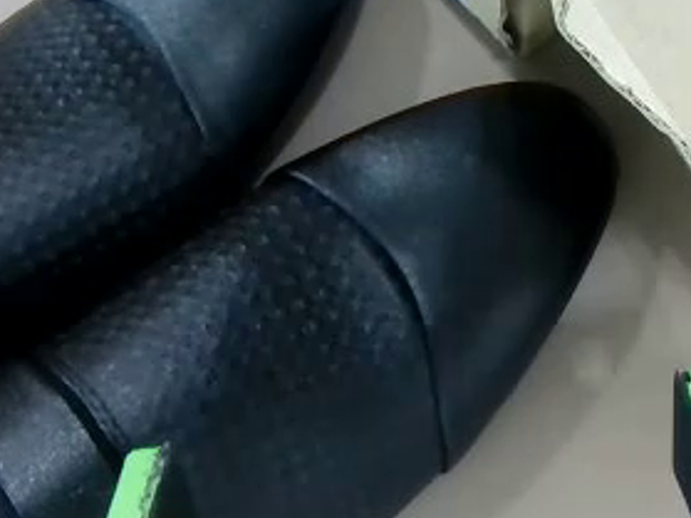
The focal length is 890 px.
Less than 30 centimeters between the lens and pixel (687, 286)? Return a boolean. True
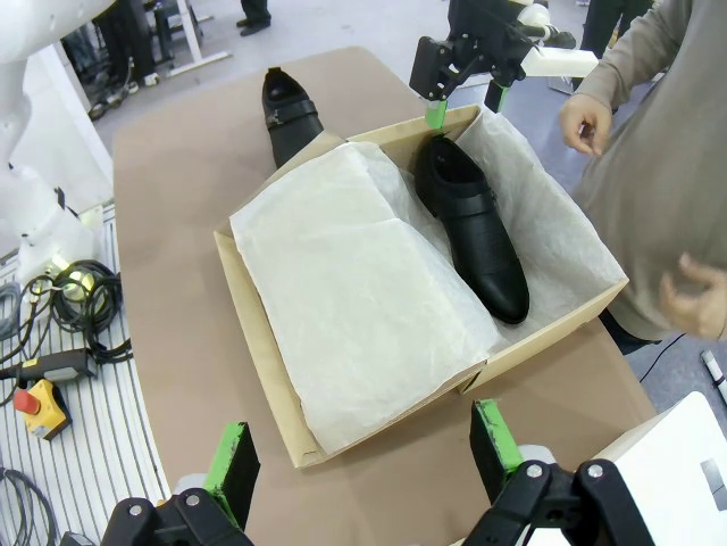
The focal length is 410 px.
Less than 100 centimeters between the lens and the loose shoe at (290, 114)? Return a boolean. True
